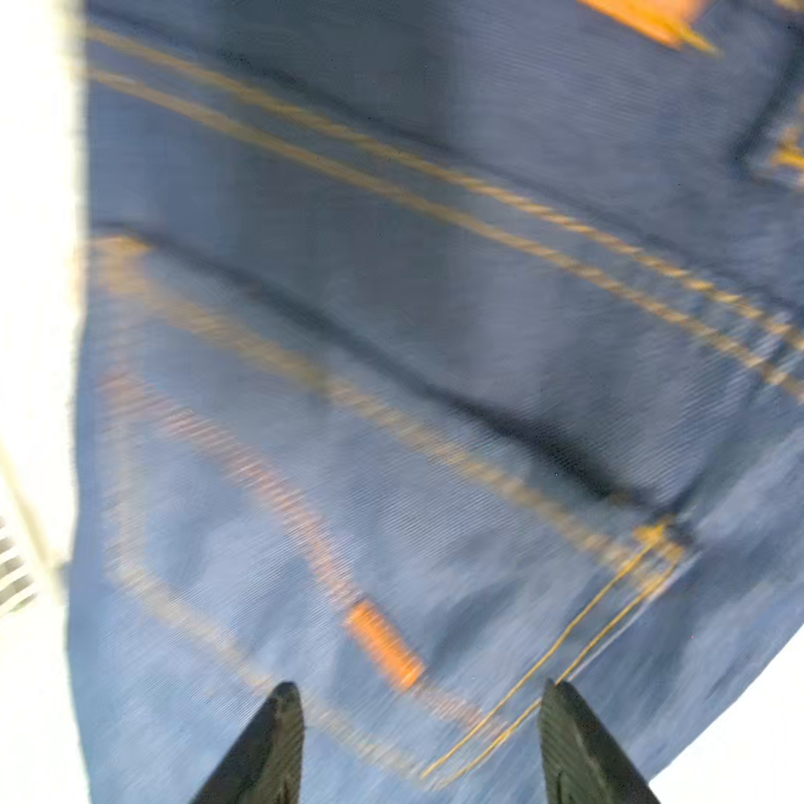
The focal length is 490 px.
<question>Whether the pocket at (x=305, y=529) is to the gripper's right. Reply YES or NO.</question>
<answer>NO</answer>
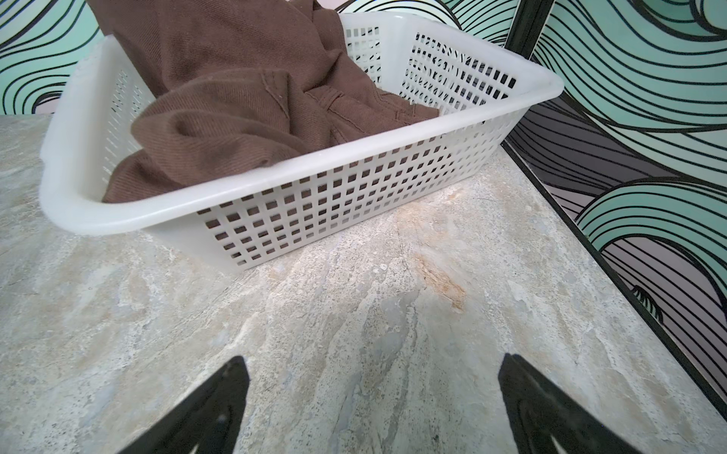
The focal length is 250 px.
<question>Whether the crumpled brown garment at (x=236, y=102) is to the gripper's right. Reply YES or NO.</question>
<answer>NO</answer>
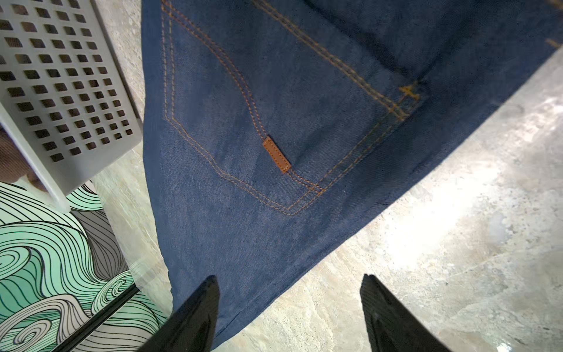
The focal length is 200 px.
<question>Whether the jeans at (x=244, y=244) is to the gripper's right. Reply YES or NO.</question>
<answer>NO</answer>
